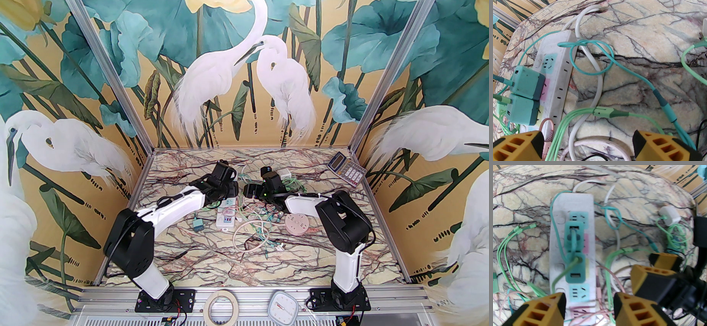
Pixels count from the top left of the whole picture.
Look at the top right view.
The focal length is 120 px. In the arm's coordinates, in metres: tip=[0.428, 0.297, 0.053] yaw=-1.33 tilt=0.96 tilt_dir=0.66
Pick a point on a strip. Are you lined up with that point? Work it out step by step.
Strip: pixel (557, 72)
Where the gripper would land if lowered vertically: (613, 124)
Gap right in the image ≈ -0.071 m
Gap up in the image ≈ 0.072 m
Image right, in the arm's axes = (cos(yaw), sin(yaw)) = (cos(-1.33), sin(-1.33)) = (0.238, -0.971)
Image up, in the arm's axes = (-sin(yaw), cos(yaw)) = (0.971, 0.238)
Move = gap right · image right + gap up · image up = -0.071 · (0.238, -0.971) + 0.072 · (0.971, 0.238) = (0.053, 0.086) m
Goal = tip + move = (0.428, 0.297) + (0.053, 0.086) = (0.481, 0.383) m
Length of the move = √(0.053² + 0.086²) = 0.101 m
Lined up (within 0.02 m)? 0.101 ≥ 0.02, so no
